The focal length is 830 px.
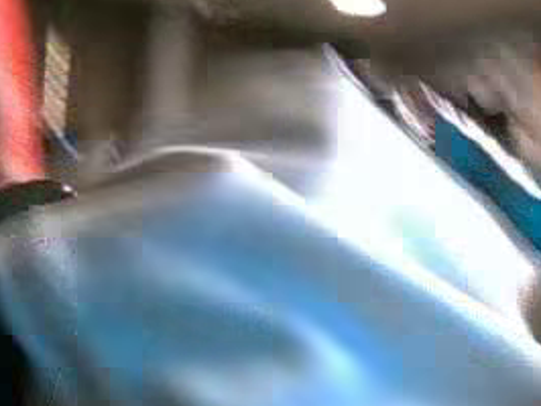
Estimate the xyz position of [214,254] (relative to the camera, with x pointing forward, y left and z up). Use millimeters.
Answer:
(70, 5, -4)

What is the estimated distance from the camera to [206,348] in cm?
6.6

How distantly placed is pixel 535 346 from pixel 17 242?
0.05 meters

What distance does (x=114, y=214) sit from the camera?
7.2 cm

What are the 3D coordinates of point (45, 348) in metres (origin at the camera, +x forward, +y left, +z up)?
(0.067, 0.018, -0.012)

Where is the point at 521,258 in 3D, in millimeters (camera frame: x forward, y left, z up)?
(94, -29, -6)

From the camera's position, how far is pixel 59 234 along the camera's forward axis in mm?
71

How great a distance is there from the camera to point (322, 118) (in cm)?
9.6

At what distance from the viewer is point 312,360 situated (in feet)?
0.22

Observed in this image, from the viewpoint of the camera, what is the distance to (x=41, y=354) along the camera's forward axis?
6.7 centimetres

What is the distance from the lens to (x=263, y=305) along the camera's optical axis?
69 millimetres

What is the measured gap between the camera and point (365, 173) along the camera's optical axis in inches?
3.48

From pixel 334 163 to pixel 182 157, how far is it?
18mm

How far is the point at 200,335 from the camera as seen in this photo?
0.218 feet
